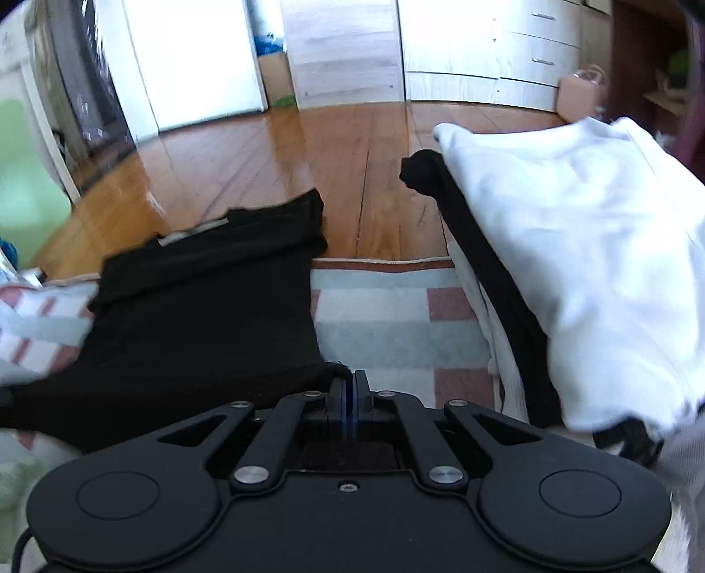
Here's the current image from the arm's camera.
Question: For this image, is the camera closer to the point at (145,59) or not, when compared with the point at (160,134)? (Y/N)
Answer: Y

Question: Next, the distance between the point at (163,127) and the point at (160,134).
Answer: 5.2 cm

Question: How much greater is the camera distance to the point at (163,127) than to the point at (264,267)?
Answer: 96.2 cm

Question: how much behind the point at (282,468) is the point at (109,170)
Answer: 111.7 cm

Question: Along the viewing direction, how far away is the point at (72,345)?
Answer: 40.8 cm

